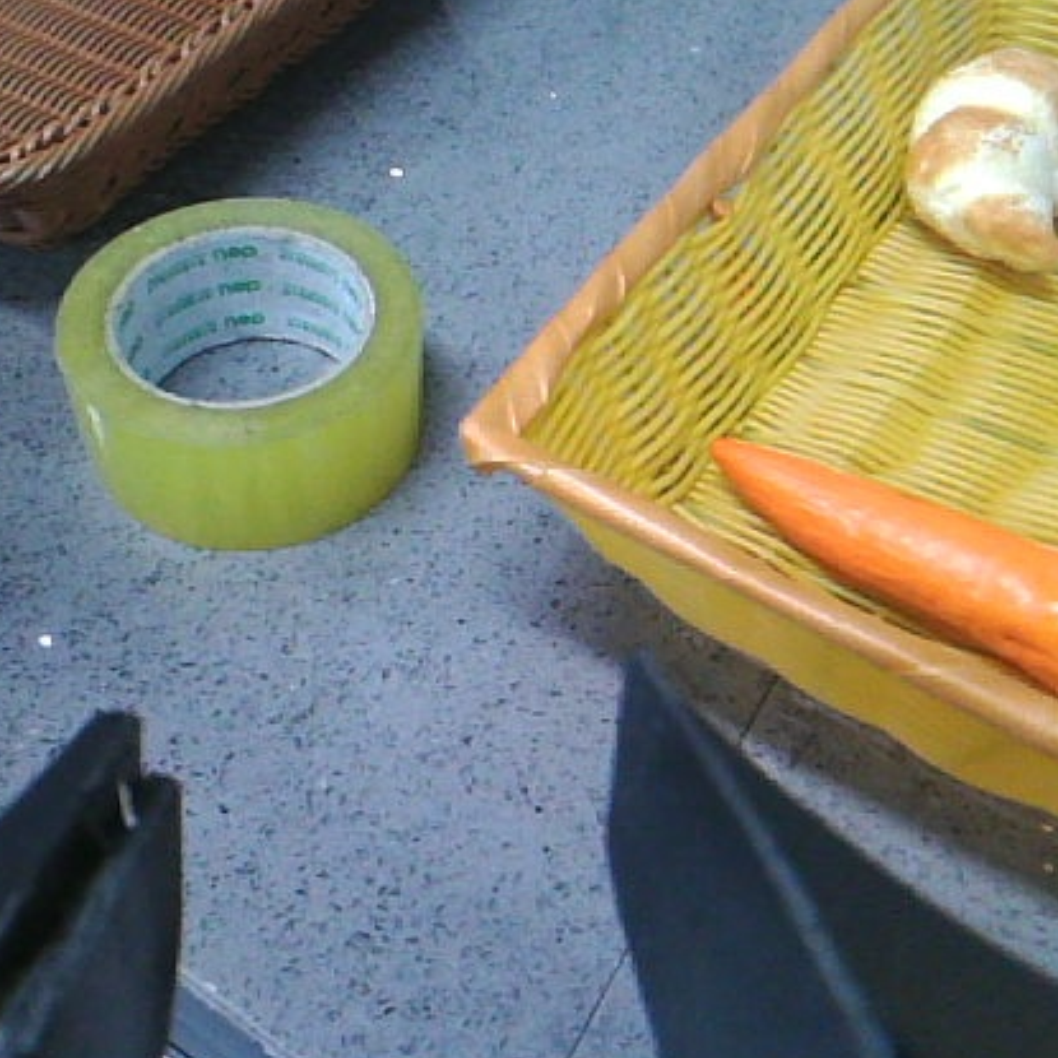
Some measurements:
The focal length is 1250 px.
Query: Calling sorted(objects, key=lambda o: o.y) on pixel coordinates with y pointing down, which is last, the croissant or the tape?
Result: The tape.
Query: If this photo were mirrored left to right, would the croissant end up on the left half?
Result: Yes.
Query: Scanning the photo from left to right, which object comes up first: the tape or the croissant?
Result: The tape.
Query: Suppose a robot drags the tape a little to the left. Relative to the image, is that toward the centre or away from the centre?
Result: Away from the centre.
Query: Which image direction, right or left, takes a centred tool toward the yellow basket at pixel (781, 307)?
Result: Right.
